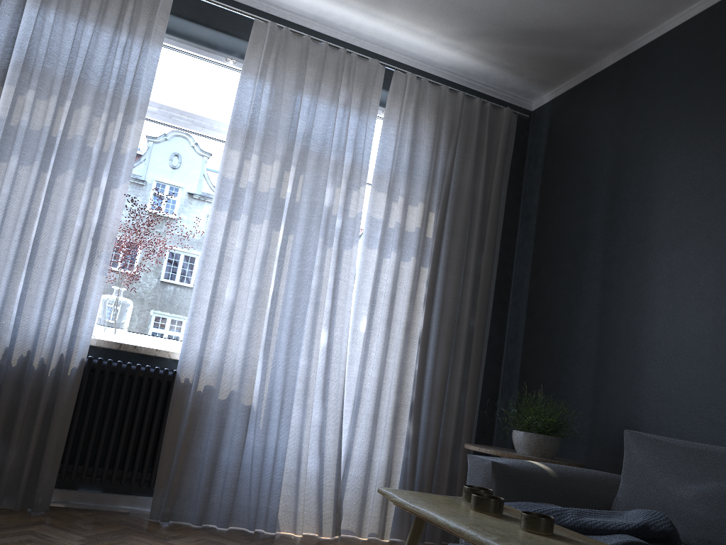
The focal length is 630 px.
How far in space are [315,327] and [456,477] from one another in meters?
1.26

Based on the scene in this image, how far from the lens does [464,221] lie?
393cm

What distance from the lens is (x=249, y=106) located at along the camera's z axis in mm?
3544

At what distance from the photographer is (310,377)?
3412 mm

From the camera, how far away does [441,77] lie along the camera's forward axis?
14.0 feet

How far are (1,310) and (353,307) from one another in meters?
1.78

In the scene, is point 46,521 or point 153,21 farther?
point 153,21

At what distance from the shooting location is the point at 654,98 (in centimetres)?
341

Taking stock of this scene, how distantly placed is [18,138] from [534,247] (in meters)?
3.05

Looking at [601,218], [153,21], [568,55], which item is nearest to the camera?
[153,21]

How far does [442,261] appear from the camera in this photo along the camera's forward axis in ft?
12.8

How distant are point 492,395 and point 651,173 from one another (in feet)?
5.52

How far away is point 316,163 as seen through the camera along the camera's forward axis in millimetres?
3651

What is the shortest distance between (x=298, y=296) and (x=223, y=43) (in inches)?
64.8

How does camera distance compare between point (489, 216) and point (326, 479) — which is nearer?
point (326, 479)

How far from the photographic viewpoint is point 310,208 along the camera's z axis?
359 centimetres

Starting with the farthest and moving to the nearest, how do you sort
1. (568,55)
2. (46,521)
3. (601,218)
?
(568,55) → (601,218) → (46,521)

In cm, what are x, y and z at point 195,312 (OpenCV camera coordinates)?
(-88, 16, 330)

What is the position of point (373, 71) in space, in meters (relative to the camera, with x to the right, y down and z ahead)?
(0.06, -1.28, 3.81)

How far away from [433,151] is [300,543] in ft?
7.86

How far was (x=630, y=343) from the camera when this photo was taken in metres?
3.19

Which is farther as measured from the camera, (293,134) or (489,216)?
(489,216)

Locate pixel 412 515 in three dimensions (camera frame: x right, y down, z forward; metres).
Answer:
(0.29, 1.35, 3.64)
